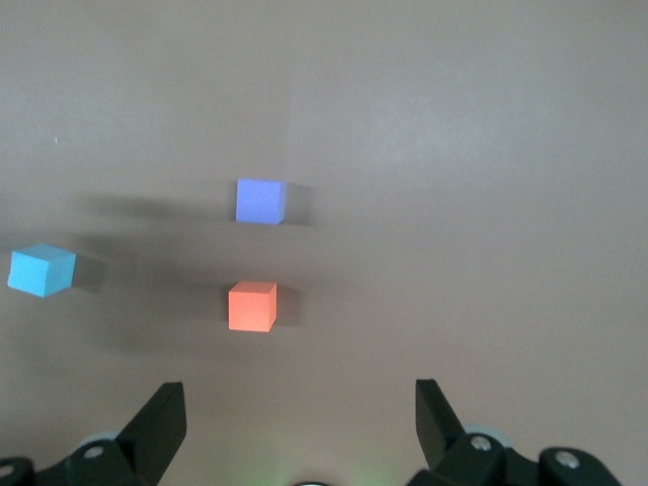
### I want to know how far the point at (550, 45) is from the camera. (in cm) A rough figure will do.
Maybe 54cm.

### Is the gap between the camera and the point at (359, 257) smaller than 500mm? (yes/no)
No.

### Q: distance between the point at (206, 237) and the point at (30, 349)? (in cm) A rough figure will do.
They're about 40cm apart.

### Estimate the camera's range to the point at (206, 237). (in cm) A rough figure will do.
It's about 64cm away.

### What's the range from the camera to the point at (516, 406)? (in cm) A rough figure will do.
65cm from the camera.

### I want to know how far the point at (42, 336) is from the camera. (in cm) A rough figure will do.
70cm.

